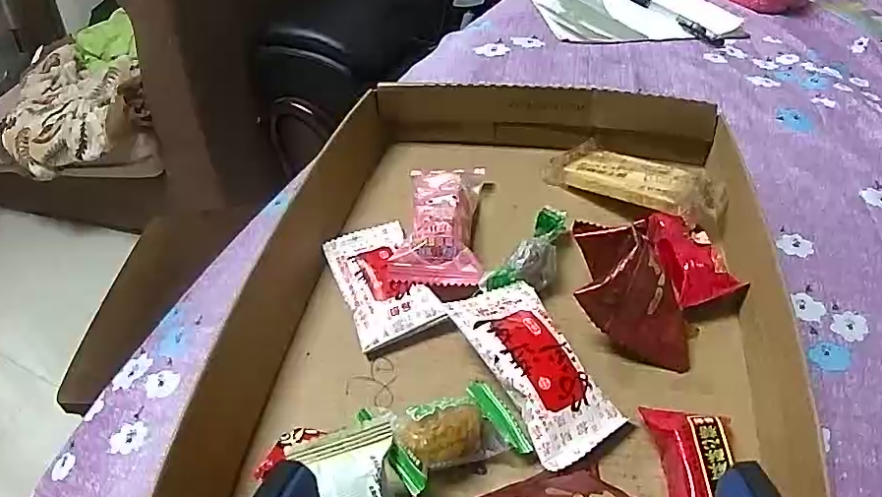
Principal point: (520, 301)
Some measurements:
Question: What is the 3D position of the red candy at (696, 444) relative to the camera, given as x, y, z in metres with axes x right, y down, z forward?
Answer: (0.059, 0.047, 0.192)

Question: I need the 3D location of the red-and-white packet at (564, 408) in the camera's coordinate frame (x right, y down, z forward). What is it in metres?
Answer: (0.016, 0.037, 0.209)

